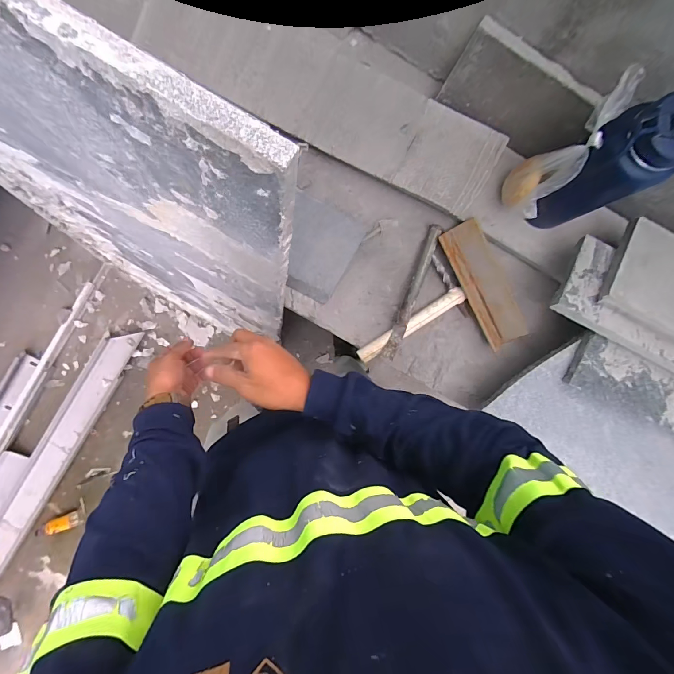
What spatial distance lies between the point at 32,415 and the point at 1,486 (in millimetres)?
284

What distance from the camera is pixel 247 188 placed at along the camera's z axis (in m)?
0.26

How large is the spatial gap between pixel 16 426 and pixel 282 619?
162.4 cm

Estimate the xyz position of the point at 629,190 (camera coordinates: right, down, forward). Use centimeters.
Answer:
(34.9, -17.4, 43.1)

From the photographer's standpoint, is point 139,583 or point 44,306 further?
point 44,306

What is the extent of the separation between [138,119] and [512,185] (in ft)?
1.61

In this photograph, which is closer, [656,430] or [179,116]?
[179,116]

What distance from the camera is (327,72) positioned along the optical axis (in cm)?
53.6

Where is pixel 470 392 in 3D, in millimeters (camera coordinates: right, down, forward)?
(236, 99, 625)

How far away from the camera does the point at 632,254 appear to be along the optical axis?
19.33 inches

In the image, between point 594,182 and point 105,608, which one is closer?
point 105,608

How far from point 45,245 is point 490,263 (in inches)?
58.10

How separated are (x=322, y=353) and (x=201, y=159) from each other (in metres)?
1.12

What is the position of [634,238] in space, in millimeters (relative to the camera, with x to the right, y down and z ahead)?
(408, -135, 495)

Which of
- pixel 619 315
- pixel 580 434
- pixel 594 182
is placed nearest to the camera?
pixel 594 182

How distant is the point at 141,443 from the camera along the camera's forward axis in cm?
39.1

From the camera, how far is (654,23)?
37.2 centimetres

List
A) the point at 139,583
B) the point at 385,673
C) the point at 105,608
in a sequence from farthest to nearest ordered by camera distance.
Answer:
the point at 139,583 → the point at 105,608 → the point at 385,673

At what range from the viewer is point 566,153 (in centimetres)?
44.6

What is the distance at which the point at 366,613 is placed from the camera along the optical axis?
18.1 cm

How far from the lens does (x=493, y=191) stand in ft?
1.86

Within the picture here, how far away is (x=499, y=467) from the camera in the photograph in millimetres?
324

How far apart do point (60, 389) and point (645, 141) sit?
172.4 centimetres
